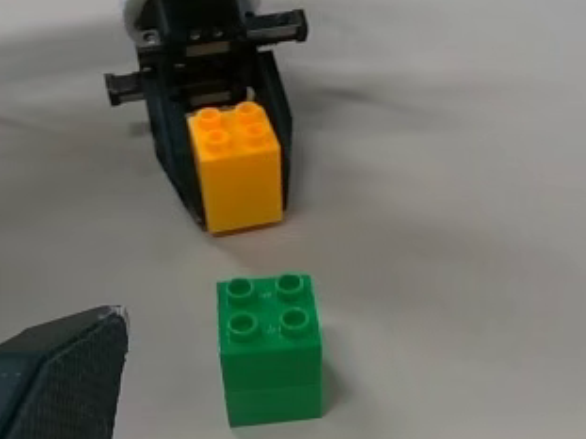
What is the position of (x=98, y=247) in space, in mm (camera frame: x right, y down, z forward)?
(-77, 11, 296)

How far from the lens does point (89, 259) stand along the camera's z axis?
0.291m

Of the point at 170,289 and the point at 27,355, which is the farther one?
the point at 170,289

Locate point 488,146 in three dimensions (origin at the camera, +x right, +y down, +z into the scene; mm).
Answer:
(90, -34, 342)

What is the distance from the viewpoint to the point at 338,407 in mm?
231

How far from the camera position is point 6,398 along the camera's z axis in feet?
0.228

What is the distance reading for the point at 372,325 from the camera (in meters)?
0.258

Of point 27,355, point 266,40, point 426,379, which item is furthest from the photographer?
point 266,40

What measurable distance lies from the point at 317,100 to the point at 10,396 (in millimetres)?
319

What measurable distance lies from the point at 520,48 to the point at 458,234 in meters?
0.171

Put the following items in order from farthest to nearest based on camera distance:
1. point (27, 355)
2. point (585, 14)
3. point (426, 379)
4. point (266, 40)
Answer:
1. point (585, 14)
2. point (266, 40)
3. point (426, 379)
4. point (27, 355)

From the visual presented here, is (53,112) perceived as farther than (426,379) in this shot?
Yes

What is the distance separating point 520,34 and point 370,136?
0.141 metres

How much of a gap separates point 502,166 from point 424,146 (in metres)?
0.037

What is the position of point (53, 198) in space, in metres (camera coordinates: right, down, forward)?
(-0.102, -0.009, 0.322)

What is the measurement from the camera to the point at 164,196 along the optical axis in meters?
0.321

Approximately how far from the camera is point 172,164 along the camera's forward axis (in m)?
0.302

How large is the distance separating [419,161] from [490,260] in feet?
0.231

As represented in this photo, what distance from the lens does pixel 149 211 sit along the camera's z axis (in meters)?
0.313

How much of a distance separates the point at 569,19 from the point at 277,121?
228 mm

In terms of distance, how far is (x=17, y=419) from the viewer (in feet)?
0.223

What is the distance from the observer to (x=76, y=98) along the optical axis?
0.387 m

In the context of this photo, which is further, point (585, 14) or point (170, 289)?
point (585, 14)
